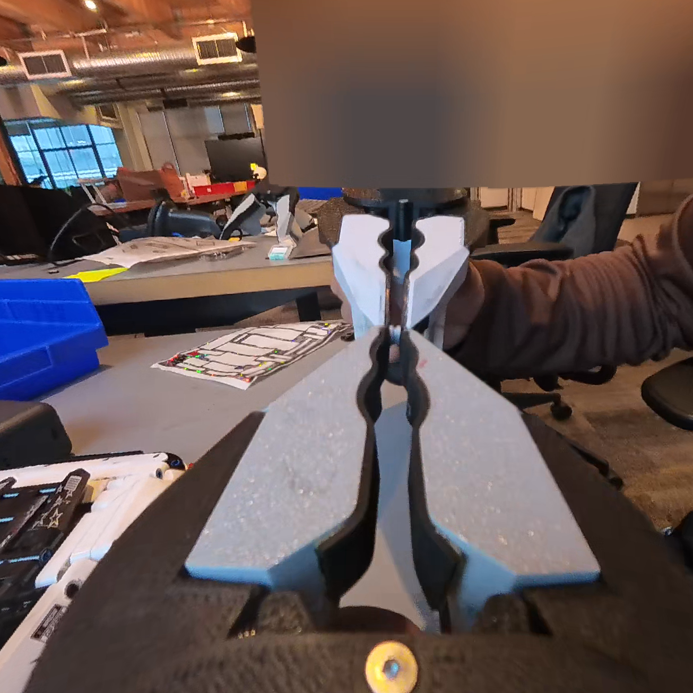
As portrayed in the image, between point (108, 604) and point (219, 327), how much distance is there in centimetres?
64.2

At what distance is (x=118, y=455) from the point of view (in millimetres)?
257

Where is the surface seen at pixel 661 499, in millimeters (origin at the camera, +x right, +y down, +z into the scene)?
(853, 412, 1032)

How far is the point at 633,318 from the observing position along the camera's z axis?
358mm

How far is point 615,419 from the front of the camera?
1391 millimetres

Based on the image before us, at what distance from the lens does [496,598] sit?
5.6cm

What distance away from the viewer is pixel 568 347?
0.364m

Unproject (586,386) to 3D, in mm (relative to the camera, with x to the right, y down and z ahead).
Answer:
(983, 163, 1623)

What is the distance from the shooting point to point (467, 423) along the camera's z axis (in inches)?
3.50

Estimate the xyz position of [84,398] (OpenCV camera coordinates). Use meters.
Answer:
(-0.260, 0.055, 0.465)

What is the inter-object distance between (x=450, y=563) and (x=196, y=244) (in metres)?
0.732

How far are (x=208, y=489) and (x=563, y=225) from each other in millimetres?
1044

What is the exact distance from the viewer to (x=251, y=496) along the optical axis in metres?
0.077

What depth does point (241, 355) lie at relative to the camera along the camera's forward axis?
518 mm

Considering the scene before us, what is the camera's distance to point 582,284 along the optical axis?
36.6 centimetres
